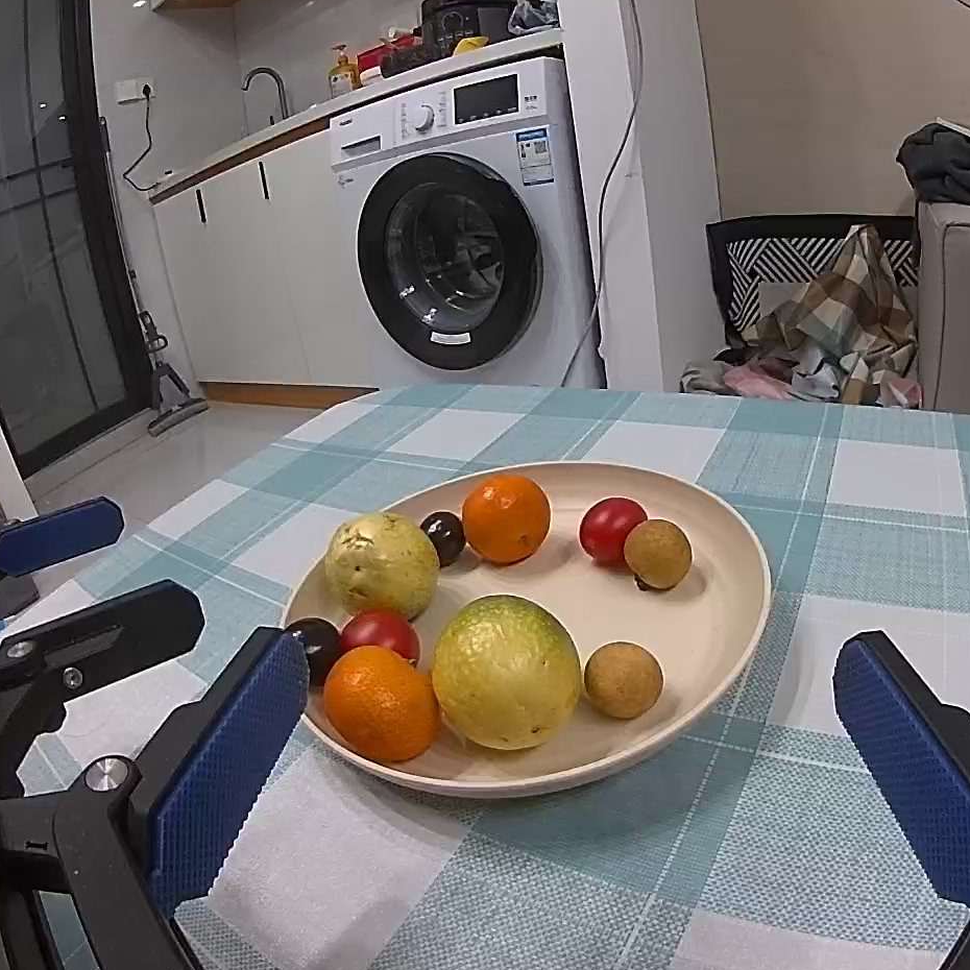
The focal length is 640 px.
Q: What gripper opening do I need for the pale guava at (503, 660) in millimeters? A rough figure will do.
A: I'd say 48 millimeters.
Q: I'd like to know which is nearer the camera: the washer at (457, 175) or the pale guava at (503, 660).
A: the pale guava
